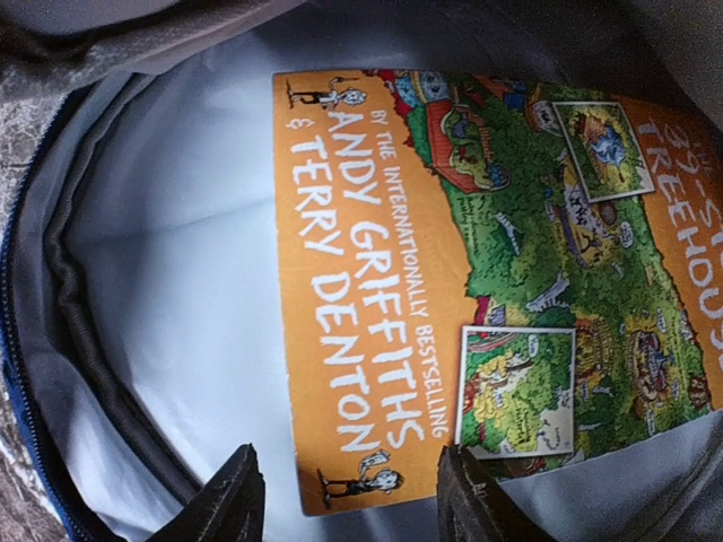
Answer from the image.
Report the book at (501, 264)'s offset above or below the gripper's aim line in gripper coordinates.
4.4 centimeters up

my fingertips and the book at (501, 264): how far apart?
about 6.9 centimeters

